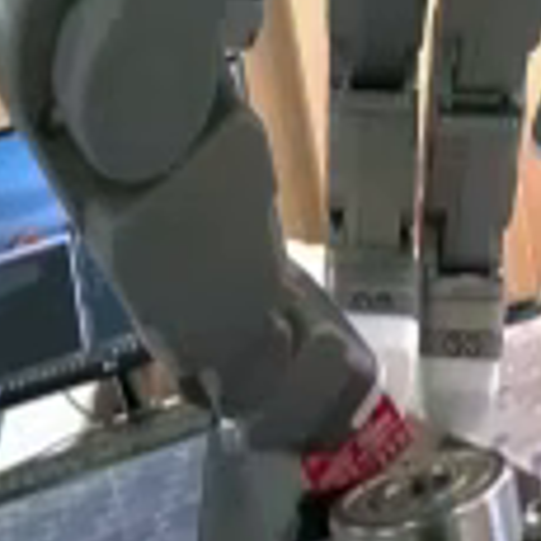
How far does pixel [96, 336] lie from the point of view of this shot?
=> 100.0 cm
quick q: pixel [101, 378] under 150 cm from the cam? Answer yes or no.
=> Yes
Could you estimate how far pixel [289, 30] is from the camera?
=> 277.7 cm
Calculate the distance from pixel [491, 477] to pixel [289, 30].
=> 281.3 cm
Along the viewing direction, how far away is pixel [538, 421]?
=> 18.1 cm
